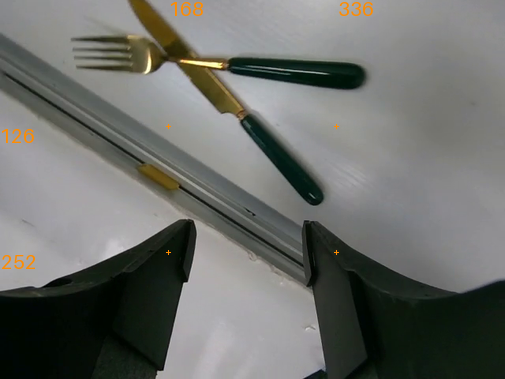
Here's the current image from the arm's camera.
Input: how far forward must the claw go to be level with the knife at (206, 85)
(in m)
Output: 0.107 m.
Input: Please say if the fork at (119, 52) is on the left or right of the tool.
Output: Left.
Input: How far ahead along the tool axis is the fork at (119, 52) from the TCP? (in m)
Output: 0.134 m.
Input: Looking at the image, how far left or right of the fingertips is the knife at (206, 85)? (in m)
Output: Left by 0.031 m.
